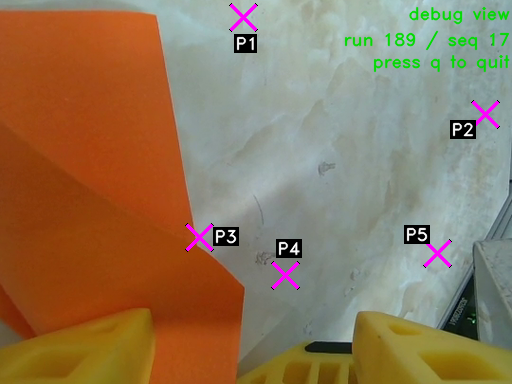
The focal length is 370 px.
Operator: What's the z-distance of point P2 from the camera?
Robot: 38 centimetres or so.
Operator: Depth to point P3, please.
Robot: Roughly 13 centimetres.
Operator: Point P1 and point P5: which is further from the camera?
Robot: Point P5 lies farther out.
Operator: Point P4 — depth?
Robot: That's 16 centimetres.
